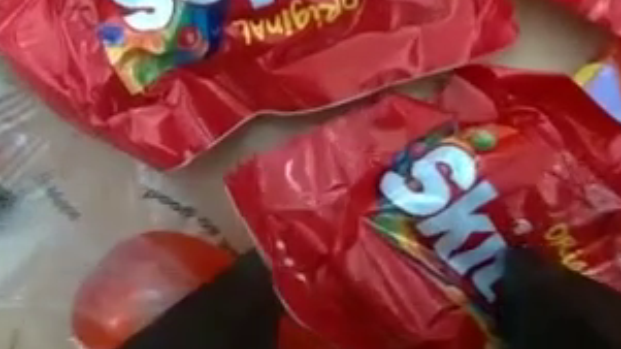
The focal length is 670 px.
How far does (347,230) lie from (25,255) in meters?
0.05

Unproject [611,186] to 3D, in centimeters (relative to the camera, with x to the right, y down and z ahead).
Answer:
(4.6, 0.2, 10.1)

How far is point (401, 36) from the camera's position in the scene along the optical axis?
0.345 ft

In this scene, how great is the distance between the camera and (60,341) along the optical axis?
108mm

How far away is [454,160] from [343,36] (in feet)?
0.08

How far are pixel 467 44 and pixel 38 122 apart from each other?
7.1cm

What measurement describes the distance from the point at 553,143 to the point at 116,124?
66 millimetres

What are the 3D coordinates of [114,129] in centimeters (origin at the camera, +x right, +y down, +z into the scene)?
(-2.9, -0.7, 9.9)

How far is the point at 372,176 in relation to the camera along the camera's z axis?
0.318 feet

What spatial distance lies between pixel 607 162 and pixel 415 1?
39 millimetres

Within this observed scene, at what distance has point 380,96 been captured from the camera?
0.11 metres

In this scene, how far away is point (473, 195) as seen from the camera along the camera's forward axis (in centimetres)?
9.6

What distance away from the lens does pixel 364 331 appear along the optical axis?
0.09m

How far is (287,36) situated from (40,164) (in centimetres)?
4.6

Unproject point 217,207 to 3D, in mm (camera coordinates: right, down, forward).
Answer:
(-15, 5, 111)

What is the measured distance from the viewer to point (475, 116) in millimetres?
104

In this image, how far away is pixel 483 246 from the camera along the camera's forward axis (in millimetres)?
97

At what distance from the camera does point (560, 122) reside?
0.10 meters
